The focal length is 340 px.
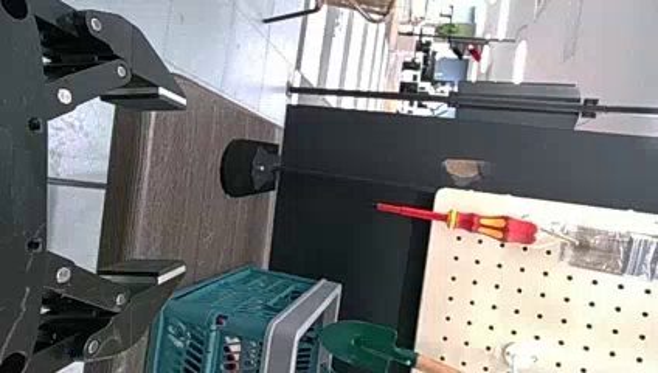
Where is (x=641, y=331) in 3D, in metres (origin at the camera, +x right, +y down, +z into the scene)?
(0.401, 0.188, 0.428)

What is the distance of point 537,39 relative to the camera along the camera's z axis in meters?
3.434

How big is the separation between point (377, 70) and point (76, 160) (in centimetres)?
432.5

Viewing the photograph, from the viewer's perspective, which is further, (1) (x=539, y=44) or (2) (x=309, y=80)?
(1) (x=539, y=44)

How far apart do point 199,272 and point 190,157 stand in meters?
0.141

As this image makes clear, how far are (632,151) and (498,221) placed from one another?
25.6 centimetres

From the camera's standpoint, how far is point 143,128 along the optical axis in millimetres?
307

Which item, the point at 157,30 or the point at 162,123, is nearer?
the point at 162,123

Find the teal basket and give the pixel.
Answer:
(236, 327)

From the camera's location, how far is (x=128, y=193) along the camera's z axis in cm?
30.6

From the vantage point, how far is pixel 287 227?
596 mm

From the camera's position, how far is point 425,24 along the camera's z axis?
368.5 centimetres

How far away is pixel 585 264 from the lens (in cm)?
37.6

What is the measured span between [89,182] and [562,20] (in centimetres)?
424.5

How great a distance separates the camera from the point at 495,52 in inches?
148.64

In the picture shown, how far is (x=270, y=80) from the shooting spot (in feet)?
6.324

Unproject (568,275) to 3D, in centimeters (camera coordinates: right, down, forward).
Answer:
(32.4, 12.3, 45.1)

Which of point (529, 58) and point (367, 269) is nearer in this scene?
point (367, 269)
